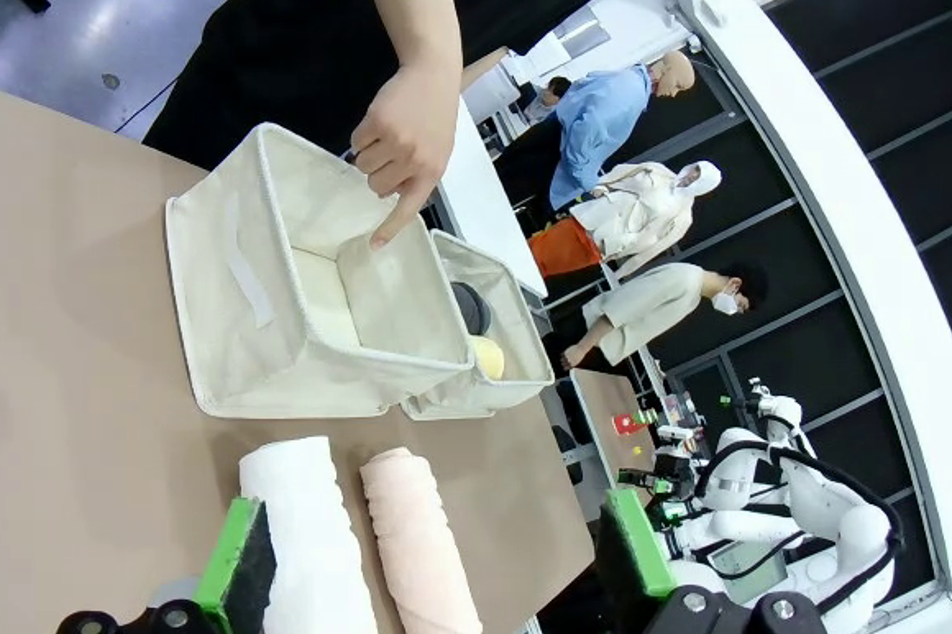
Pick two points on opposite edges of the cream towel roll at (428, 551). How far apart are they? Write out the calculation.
Actual span ≈ 7.4 cm
Edge pixels: (383, 565), (455, 543)
Span in pixels = √((455 − 383)² + (565 − 543)²) = 75 px
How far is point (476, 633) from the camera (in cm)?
53.3
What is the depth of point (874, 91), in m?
2.902
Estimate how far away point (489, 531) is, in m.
0.790
